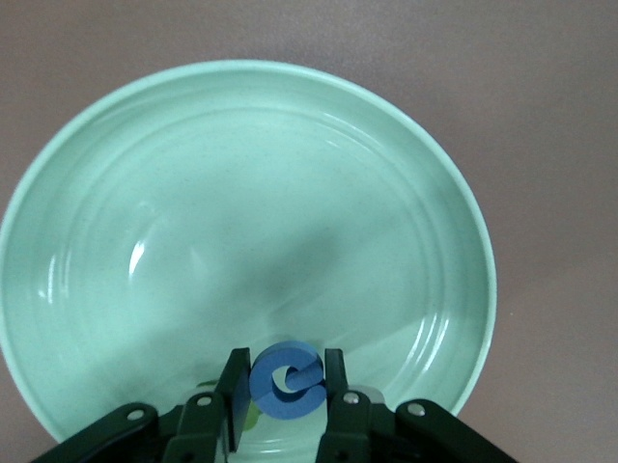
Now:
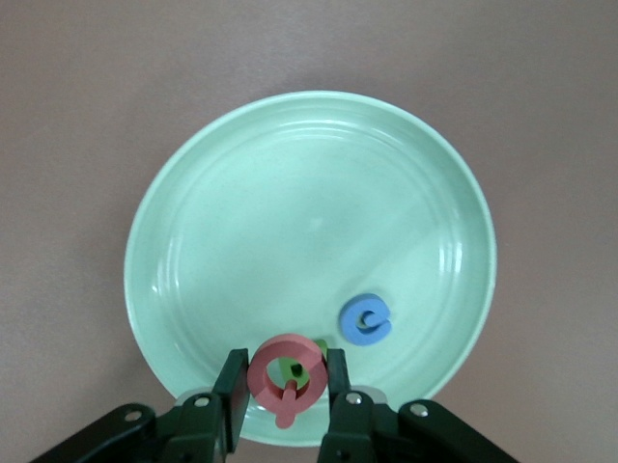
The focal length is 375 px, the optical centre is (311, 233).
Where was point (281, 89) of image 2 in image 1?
[256, 58]
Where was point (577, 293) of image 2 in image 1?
[590, 391]
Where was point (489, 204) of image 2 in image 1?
[499, 258]
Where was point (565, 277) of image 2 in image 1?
[578, 368]
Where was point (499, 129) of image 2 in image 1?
[533, 167]
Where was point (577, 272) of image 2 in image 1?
[595, 365]
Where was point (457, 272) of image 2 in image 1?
[439, 337]
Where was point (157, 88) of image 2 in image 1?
[94, 24]
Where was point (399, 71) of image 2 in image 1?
[416, 65]
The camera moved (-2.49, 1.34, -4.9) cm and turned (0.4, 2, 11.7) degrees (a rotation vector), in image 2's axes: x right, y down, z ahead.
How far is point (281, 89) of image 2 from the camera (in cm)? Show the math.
In image 1: (256, 58)
Lens distortion: small
Corrected for the turn = (256, 58) rotated by (-0.4, -2, -11.7) degrees = (209, 76)
Disparity in x = 209 - 281 = -72 px
Pixels from centre = 209 - 311 = -102 px
Depth = (focal length * move right - pixels from centre * move ahead) / disparity = (375 * (-2.49) - (-102) * (-4.9)) / (-72) = (-933.75 - 499.8) / (-72) = -1433.55 / (-72) = 19.9 cm
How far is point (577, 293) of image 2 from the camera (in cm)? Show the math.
In image 1: (590, 391)
Lens distortion: small
Corrected for the turn = (590, 391) rotated by (-0.4, -2, -11.7) degrees = (596, 333)
Disparity in y = 333 - 293 = 40 px
Pixels from centre = 333 - 233 = 100 px
Depth = (focal length * move down - pixels from centre * move ahead) / disparity = (375 * 1.34 - 100 * (-4.9)) / 40 = (502.5 - (-490)) / 40 = 992.5 / 40 = 24.8 cm
